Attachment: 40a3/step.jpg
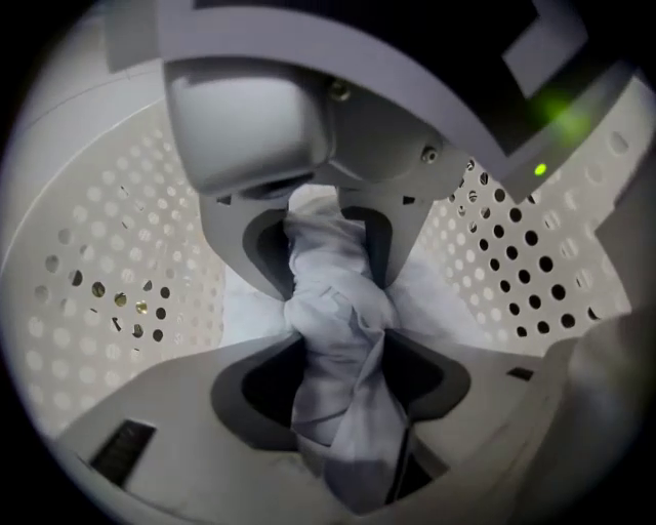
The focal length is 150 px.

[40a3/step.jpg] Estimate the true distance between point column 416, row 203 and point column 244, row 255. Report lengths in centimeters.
10.9

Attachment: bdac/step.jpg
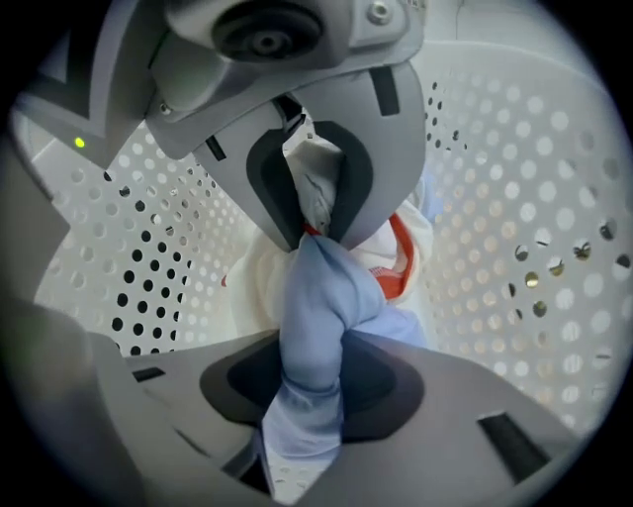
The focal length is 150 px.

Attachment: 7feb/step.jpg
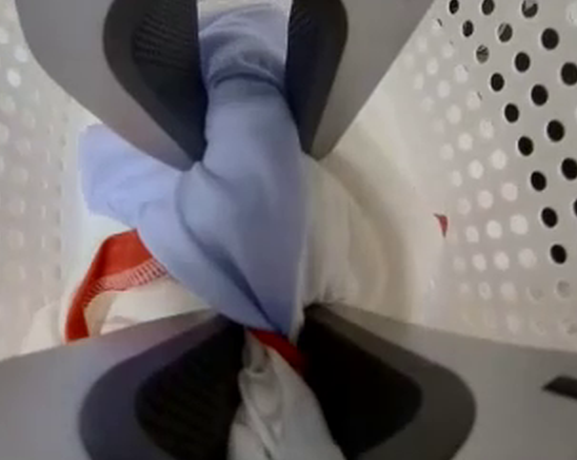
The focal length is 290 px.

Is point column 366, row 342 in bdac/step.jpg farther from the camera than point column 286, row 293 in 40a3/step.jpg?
No.

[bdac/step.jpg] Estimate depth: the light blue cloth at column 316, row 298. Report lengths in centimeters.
8.8

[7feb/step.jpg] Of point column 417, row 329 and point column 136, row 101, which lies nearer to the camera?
point column 136, row 101

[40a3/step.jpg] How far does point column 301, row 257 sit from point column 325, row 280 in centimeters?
1.7

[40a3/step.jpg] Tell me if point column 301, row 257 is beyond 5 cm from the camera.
Yes.

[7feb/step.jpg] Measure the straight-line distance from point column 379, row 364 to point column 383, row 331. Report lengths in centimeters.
1.4

